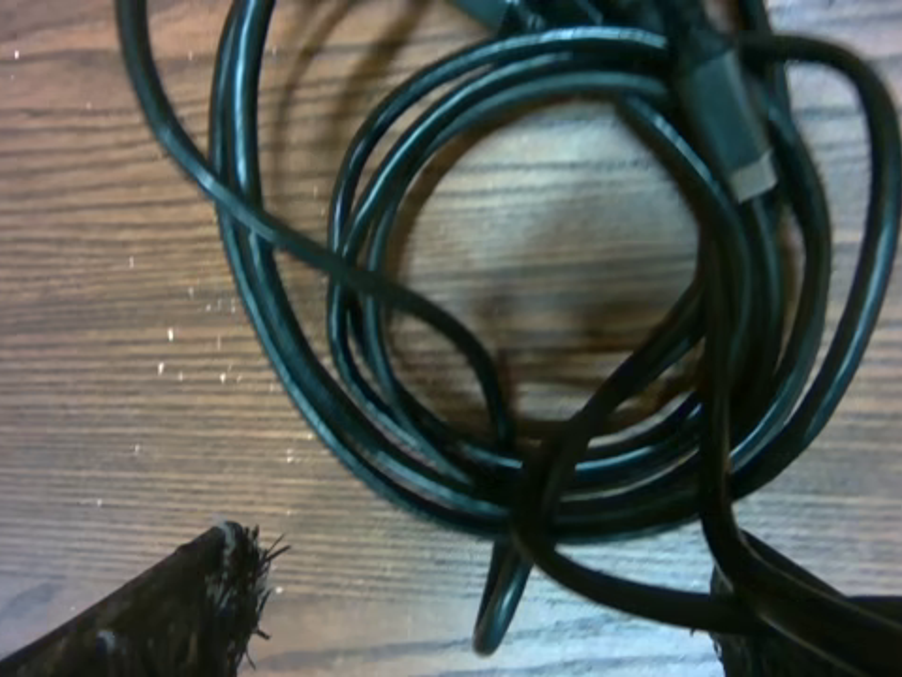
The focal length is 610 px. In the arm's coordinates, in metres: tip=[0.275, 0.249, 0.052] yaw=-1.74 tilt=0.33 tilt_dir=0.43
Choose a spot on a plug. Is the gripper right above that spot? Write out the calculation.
Plug: at (722, 104)
Where the gripper would land: (530, 456)
Gap right in the picture: about 0.036 m
Gap up in the picture: about 0.075 m
Picture right, in the arm's axes = (cos(yaw), sin(yaw)) = (cos(-1.74), sin(-1.74)) = (-0.168, -0.986)
Picture up, in the arm's axes = (-sin(yaw), cos(yaw)) = (0.986, -0.168)
Move = gap right * picture right + gap up * picture up = 0.036 * (-0.168, -0.986) + 0.075 * (0.986, -0.168) = (0.068, -0.048) m
Target = tip + move = (0.275, 0.249) + (0.068, -0.048) = (0.343, 0.201) m
Length of the move = sqrt(0.068^2 + (-0.048)^2) = 0.083 m
Lined up (within 0.02 m)? 0.083 >= 0.02, so no
